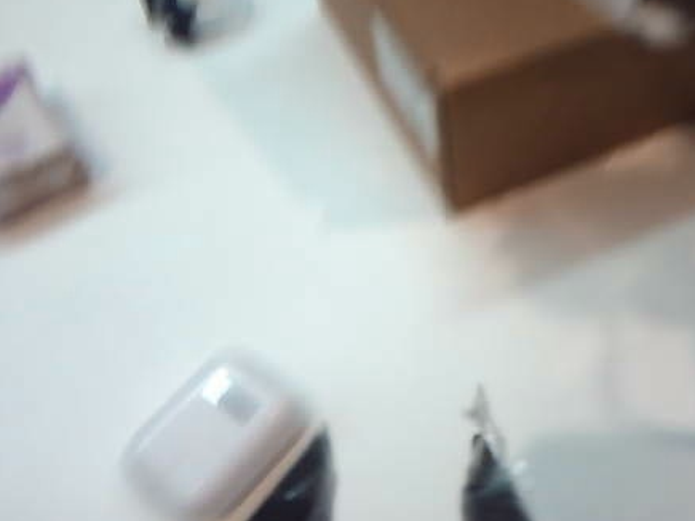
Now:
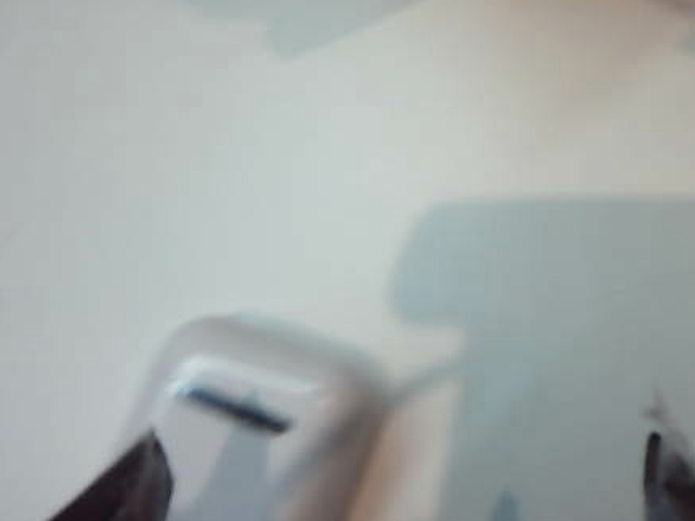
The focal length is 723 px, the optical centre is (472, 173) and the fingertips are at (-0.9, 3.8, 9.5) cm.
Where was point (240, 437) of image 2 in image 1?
[222, 420]
